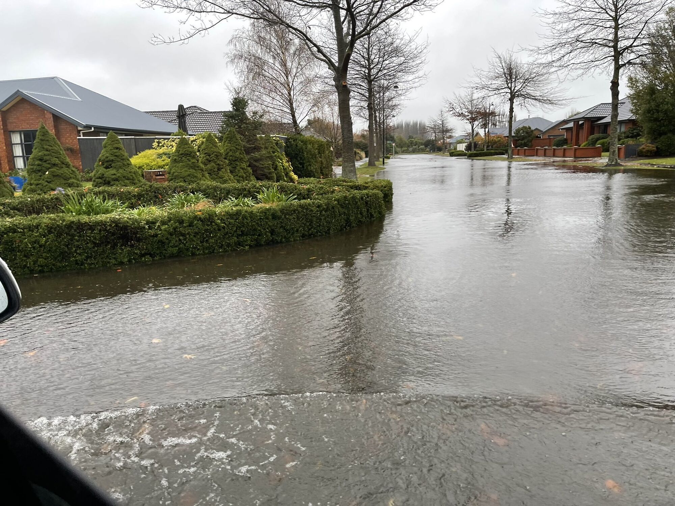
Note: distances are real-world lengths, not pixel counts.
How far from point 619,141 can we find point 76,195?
44.5 metres

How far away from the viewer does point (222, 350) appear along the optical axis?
4.49 m

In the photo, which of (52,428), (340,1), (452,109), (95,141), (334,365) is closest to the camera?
(52,428)

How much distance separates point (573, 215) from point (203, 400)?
34.0 ft

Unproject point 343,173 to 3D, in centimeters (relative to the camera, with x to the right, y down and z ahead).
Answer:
(24, -310, 1945)

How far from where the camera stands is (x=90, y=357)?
4.39 meters

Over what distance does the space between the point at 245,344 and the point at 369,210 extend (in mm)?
7305

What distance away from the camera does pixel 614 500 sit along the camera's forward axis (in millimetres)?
2492

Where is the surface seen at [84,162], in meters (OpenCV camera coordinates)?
(-12.79, -4.58, 25.33)

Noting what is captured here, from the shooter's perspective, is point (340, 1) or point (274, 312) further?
point (340, 1)

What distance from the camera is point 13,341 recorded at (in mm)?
4836

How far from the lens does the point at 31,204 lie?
10195mm

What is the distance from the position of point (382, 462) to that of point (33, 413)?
2479mm

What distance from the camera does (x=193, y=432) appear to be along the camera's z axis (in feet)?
10.5

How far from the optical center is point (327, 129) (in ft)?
186

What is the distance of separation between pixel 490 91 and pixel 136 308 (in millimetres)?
46956

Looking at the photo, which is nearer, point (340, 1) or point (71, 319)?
point (71, 319)

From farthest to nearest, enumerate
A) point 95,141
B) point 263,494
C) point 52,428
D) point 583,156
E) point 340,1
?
point 583,156
point 95,141
point 340,1
point 52,428
point 263,494

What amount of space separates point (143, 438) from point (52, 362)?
67.9 inches

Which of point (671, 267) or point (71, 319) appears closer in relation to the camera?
point (71, 319)

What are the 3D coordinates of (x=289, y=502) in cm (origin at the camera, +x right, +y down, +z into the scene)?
(-25, 128, 256)

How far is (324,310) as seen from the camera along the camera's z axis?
551cm

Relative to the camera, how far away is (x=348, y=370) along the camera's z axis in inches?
158
